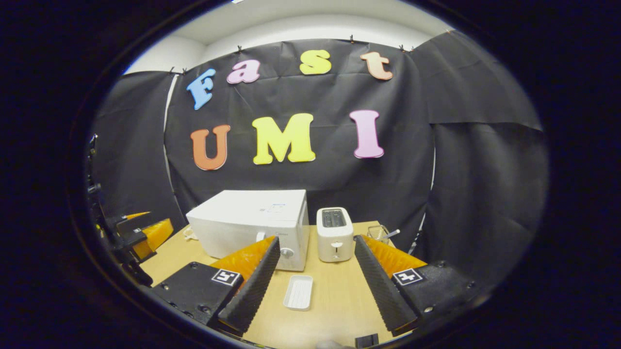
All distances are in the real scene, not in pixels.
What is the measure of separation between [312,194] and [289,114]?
53.8 cm

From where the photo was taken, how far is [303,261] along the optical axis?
0.45 metres

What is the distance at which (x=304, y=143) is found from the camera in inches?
32.82

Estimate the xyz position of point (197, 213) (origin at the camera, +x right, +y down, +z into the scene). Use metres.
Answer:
(-0.411, 0.142, 0.427)

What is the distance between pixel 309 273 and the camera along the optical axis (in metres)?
0.45

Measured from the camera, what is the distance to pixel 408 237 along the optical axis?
0.91 meters

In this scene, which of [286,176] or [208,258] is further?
[286,176]

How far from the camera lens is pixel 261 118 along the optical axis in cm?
80.5

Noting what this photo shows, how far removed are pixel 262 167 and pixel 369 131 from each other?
65.1 centimetres

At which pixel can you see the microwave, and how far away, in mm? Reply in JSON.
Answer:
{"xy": [252, 228], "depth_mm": 394}

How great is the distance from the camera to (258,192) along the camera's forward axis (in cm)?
66.4

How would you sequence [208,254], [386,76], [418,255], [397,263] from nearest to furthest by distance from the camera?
[397,263]
[208,254]
[386,76]
[418,255]

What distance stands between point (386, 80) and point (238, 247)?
119.9cm

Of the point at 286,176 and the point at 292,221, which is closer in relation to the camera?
the point at 292,221

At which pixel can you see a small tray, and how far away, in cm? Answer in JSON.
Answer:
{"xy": [298, 293], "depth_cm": 34.8}

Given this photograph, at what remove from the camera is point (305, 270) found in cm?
46.9

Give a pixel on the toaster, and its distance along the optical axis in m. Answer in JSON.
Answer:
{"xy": [334, 234], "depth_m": 0.470}

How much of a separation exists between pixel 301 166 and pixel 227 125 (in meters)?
0.55

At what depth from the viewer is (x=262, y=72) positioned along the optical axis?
2.355ft

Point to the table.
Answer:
(335, 300)

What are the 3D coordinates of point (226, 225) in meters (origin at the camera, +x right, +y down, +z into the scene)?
(-0.265, 0.163, 0.401)
